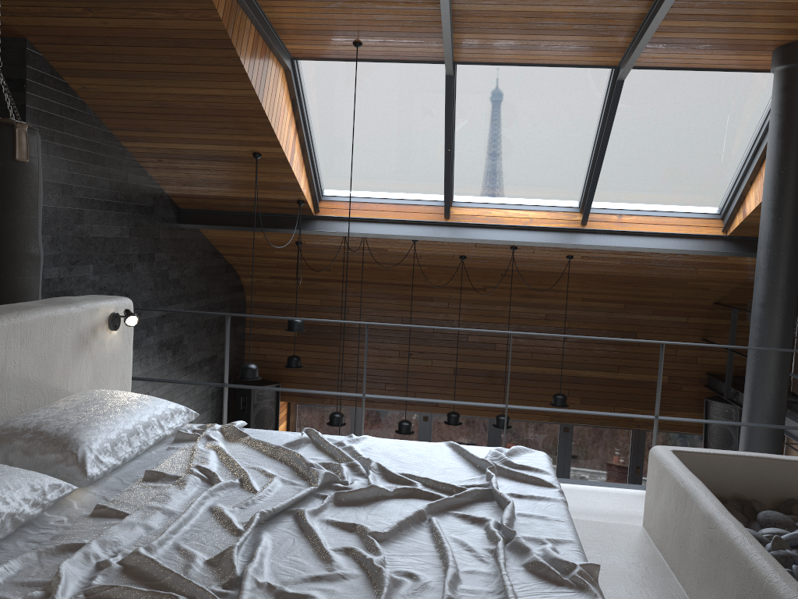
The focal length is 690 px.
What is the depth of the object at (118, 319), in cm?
311.8
